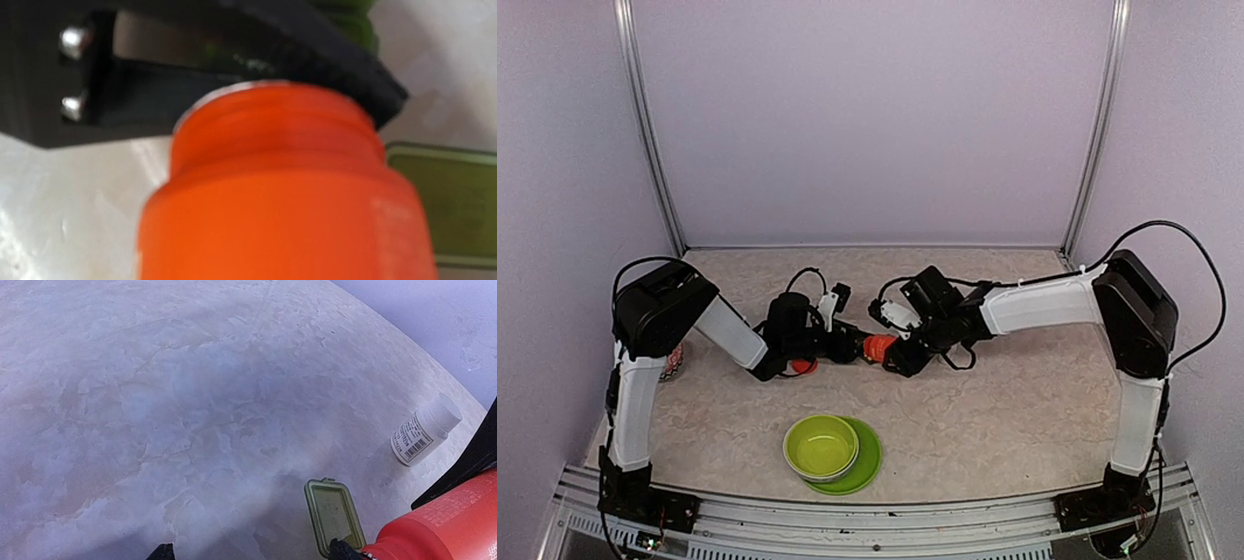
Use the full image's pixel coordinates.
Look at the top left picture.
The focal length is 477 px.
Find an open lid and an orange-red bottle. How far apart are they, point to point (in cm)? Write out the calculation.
Open lid: pixel (461, 206), depth ~ 11.2 cm
Orange-red bottle: pixel (288, 267), depth ~ 5.6 cm
Offset across the image ~ 4.1 cm
Depth offset = 11.2 - 5.6 = 5.6 cm
Distance = sqrt(offset across the image**2 + depth offset**2) = sqrt(4.1**2 + 5.6**2) = 6.9 cm
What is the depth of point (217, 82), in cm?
10.1
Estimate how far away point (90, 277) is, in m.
0.13
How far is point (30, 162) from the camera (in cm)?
13.8
